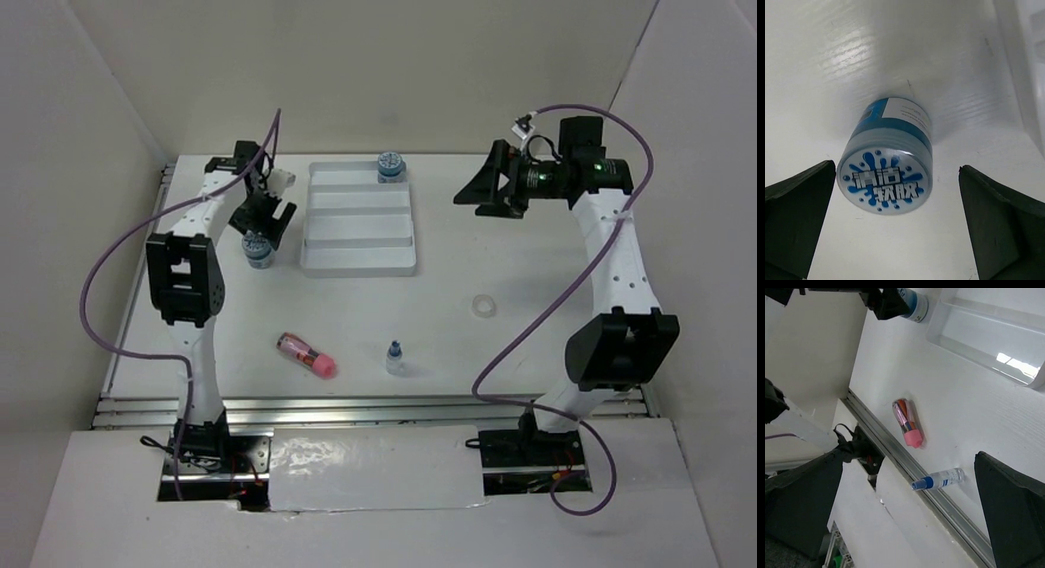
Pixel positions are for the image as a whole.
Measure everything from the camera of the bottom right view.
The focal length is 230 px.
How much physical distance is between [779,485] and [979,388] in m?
0.422

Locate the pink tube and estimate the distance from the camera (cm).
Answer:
(909,422), 57.5 cm

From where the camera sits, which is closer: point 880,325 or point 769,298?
point 769,298

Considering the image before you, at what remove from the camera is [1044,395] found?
35.5cm

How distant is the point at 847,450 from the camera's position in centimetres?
70.2

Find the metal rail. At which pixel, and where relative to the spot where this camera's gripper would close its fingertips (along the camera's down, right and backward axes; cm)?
(899,457), offset (6.7, -1.6, -51.4)

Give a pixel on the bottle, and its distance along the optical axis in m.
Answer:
(939, 479), 0.440 m

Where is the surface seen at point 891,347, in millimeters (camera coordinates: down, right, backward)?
(-240, -40, -680)

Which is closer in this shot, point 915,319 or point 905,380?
point 915,319

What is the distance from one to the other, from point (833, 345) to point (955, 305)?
513 mm

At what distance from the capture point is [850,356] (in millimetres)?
891

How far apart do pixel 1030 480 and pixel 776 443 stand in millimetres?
997

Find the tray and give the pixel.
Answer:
(998, 338)

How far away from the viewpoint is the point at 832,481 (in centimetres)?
13.4

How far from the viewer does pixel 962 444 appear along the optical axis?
0.485 meters

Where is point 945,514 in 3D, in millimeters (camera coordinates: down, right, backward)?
(203, 95, -533)

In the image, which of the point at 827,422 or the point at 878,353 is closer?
the point at 878,353

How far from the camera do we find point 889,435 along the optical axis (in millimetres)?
700

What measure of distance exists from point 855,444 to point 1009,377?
1.692 feet

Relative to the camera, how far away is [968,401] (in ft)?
1.545

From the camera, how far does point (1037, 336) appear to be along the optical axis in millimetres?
359
